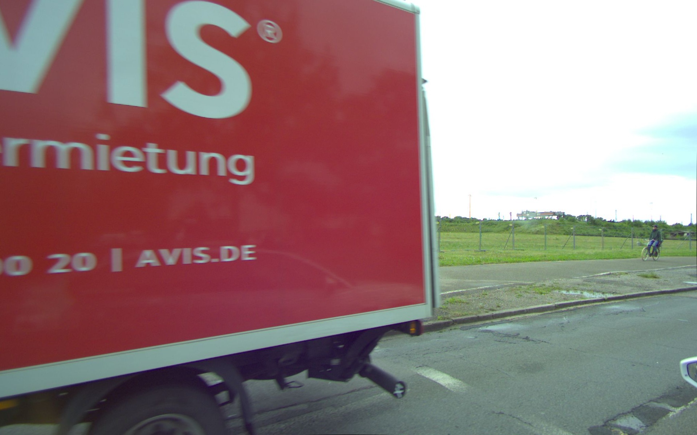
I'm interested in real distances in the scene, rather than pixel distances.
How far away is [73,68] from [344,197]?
4.78 feet

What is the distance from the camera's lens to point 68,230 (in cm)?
156

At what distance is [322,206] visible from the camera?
7.14ft

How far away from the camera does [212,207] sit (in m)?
1.87

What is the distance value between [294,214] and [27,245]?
1185mm

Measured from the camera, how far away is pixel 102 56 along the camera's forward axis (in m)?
1.65

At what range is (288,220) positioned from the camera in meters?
2.06

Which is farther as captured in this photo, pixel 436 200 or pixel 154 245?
pixel 436 200

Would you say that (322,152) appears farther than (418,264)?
No

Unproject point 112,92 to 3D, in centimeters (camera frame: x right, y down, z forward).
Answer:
(-112, -57, 167)

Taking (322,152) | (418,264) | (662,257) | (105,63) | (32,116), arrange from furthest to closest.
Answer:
(662,257) > (418,264) > (322,152) > (105,63) > (32,116)

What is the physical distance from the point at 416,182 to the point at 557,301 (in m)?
6.98

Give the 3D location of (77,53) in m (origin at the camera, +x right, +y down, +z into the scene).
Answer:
(-1.23, -0.72, 1.60)

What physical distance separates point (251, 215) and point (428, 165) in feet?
4.35

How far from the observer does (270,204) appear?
79.3 inches

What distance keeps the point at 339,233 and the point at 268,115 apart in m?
0.79

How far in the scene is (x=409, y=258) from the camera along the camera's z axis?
2469 mm

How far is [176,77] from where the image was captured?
5.90ft

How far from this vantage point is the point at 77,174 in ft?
5.28

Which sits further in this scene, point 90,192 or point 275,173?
point 275,173

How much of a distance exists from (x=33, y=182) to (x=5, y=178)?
0.09m

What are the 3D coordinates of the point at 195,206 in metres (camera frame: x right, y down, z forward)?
(-0.80, -0.07, 1.83)

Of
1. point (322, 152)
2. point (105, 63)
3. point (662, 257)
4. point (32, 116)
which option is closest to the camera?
point (32, 116)
